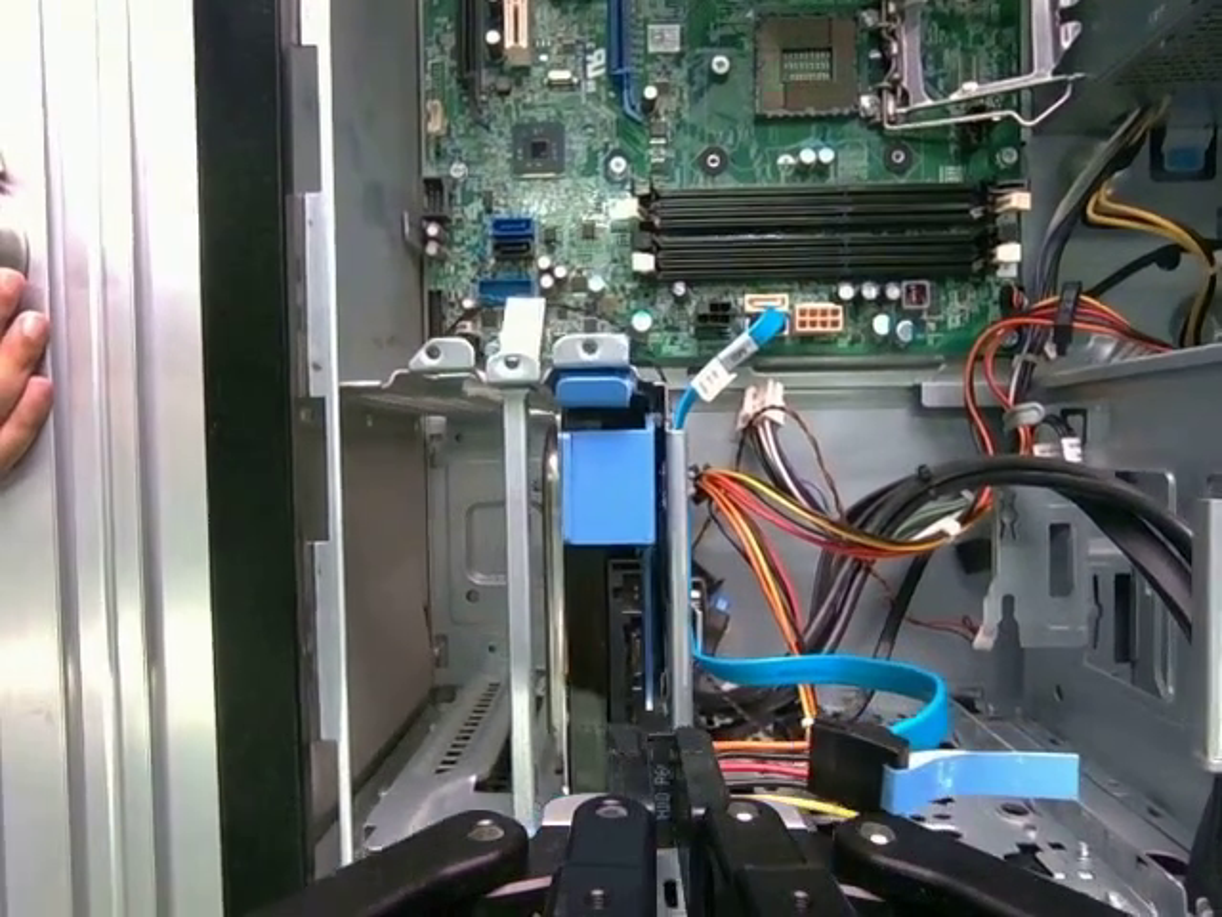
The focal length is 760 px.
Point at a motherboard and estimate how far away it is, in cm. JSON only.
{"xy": [673, 170], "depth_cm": 31.1}
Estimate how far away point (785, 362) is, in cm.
31.8
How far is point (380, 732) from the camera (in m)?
0.242
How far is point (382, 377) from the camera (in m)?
0.274
